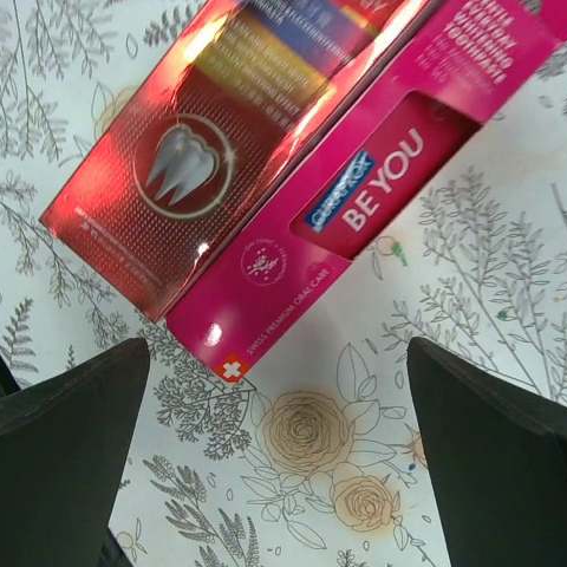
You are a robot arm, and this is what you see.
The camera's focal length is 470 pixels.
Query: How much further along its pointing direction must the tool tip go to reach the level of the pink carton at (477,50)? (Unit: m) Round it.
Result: In the gripper's forward direction, the gap from the tips to the pink carton at (477,50) measures 0.07 meters.
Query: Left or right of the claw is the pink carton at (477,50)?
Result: In this image, the pink carton at (477,50) sits on the gripper's right.
